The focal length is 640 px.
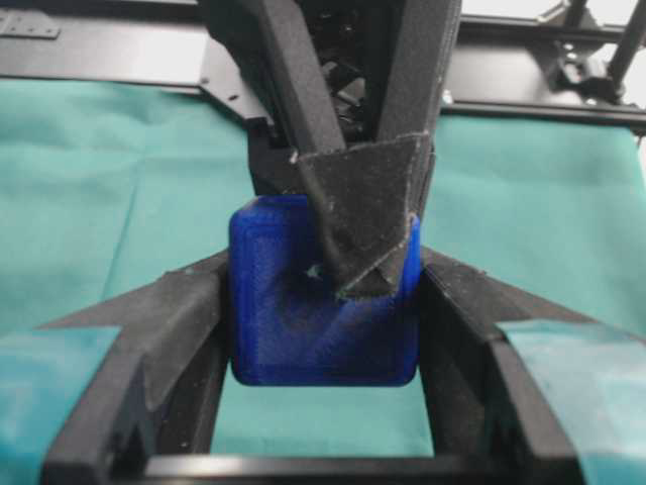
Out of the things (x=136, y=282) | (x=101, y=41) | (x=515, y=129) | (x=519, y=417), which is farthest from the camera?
(x=101, y=41)

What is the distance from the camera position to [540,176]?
597 millimetres

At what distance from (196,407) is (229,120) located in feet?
1.666

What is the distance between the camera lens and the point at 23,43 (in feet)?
2.275

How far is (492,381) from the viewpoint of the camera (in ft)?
0.317

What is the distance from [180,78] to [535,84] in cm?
38.0

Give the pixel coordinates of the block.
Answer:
[302,324]

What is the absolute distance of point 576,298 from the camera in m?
0.509

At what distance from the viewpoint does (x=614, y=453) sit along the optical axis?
77mm

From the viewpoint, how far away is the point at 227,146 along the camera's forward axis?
0.596m

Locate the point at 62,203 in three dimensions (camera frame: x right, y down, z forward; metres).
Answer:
(-0.211, -0.030, 0.541)

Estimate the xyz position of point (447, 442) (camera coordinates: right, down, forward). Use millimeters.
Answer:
(27, 41, 130)

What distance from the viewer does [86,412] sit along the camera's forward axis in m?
0.083

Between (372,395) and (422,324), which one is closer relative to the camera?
(422,324)

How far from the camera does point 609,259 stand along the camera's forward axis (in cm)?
53.7

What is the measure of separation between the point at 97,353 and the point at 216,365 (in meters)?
0.056

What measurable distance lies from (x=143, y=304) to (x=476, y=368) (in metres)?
0.058

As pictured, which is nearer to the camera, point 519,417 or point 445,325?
point 519,417
